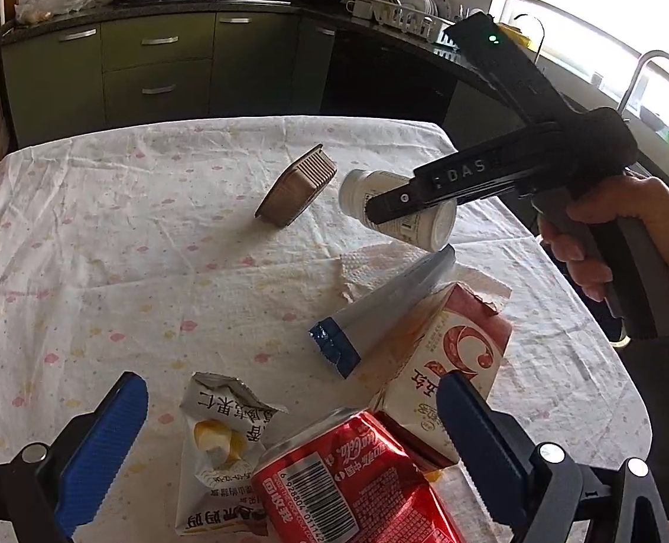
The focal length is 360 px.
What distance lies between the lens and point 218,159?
37.3cm

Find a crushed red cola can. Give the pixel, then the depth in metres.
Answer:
[368, 527], 0.120 metres

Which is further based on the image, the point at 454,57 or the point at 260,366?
the point at 454,57

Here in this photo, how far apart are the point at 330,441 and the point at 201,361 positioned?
11.5cm

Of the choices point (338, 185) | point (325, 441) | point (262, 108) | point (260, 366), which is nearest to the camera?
point (325, 441)

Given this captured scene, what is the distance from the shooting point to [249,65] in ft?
4.55

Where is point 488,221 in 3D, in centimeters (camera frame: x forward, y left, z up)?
(41.8, -19.1, 6.1)

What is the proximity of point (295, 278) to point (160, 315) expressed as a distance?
0.344ft

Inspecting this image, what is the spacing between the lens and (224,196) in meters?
0.33

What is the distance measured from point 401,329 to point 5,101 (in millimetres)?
1536

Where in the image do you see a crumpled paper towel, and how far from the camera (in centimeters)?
(368, 267), 30.4 centimeters

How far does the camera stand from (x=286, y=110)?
1.67 metres

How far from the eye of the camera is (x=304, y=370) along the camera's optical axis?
0.23 m

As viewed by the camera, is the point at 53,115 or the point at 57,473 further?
the point at 53,115

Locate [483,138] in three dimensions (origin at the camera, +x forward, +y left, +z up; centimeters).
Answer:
(93.1, -43.5, 37.6)

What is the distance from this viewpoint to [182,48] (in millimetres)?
1160

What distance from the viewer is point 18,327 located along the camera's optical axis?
18.0 cm

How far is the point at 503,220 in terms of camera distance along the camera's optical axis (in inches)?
17.01

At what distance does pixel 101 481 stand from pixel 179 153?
1.187 feet

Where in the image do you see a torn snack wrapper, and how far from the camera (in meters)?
[223, 456], 0.153 meters
